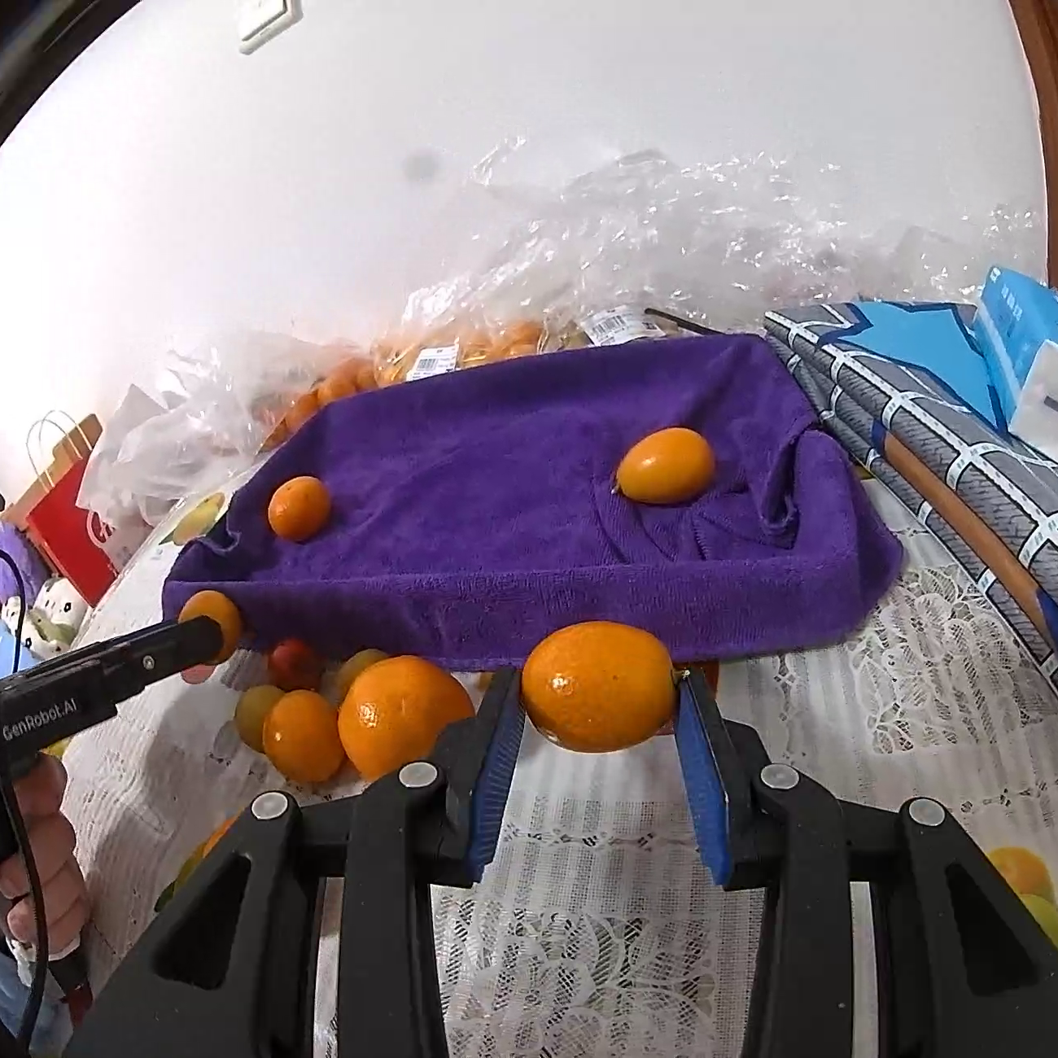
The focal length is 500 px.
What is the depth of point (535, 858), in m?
0.122
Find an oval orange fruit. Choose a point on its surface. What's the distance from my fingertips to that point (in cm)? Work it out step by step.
Where the fingertips would meet: at (602, 692), depth ≈ 12.9 cm
Oval orange fruit: at (600, 681), depth ≈ 10.0 cm
Forward = object depth - fingertip depth = 10.0 - 12.9 = -2.9 cm
Right of the fingertips ≈ -0.1 cm
Down from the fingertips ≈ -1.0 cm
Distance = sqrt(forward^2 + right^2 + down^2) = sqrt((-2.9)^2 + (-0.1)^2 + (-1.0)^2) = 3.1 cm
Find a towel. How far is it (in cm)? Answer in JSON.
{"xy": [478, 531], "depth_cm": 23.1}
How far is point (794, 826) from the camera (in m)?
0.065
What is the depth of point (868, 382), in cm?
19.0
